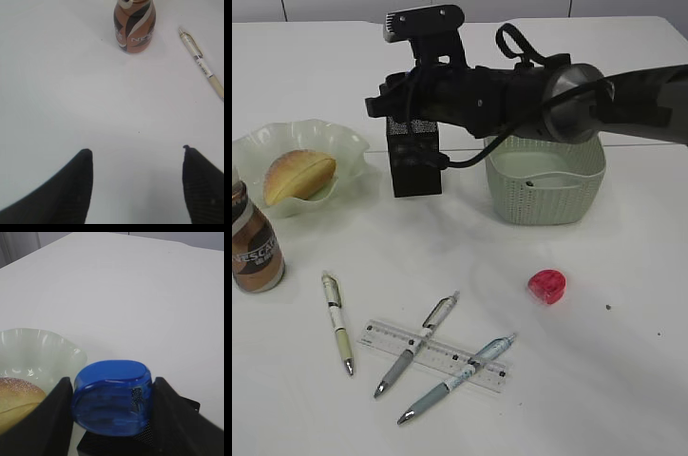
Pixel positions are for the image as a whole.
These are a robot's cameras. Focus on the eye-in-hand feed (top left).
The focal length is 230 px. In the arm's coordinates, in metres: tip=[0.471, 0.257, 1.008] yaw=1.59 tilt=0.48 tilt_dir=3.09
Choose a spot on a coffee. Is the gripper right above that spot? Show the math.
Coffee: at (134, 25)
Where the gripper would land: (130, 142)
Gap right in the picture ≈ 0.002 m
Gap up in the picture ≈ 0.147 m
Picture right, in the arm's axes = (cos(yaw), sin(yaw)) = (cos(1.59), sin(1.59)) = (-0.019, 1.000)
Picture up, in the arm's axes = (-sin(yaw), cos(yaw)) = (-1.000, -0.019)
Move = gap right × picture right + gap up × picture up = 0.002 × (-0.019, 1.000) + 0.147 × (-1.000, -0.019) = (-0.147, -0.001) m
Target = tip + move = (0.471, 0.257) + (-0.147, -0.001) = (0.324, 0.256) m
Distance to move = √((-0.147)² + (-0.001)²) = 0.147 m
Lined up (within 0.02 m)? 0.147 ≥ 0.02, so no
